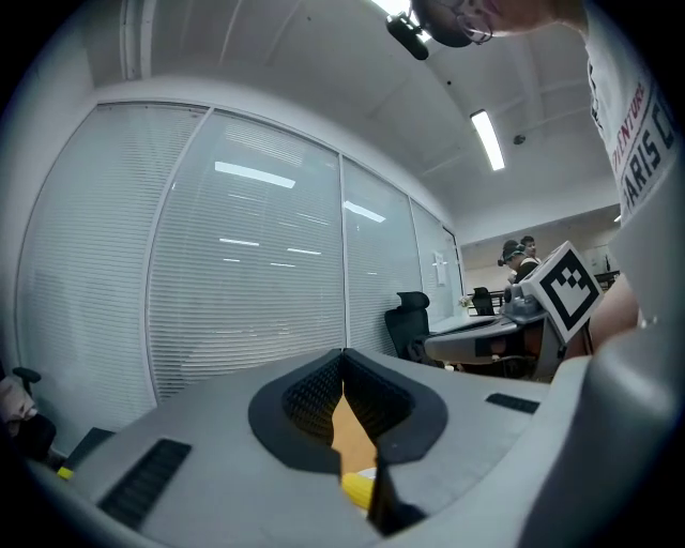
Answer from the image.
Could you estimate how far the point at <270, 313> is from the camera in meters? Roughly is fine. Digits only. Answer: 0.8
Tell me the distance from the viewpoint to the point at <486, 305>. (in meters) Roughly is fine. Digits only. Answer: 2.4
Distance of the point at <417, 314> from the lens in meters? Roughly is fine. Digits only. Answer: 1.3
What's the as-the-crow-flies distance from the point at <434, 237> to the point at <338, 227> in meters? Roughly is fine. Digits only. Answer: 1.7
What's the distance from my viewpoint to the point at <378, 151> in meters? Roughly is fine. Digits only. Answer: 1.7
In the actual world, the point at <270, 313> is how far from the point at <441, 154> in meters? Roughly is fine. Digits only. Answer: 3.5
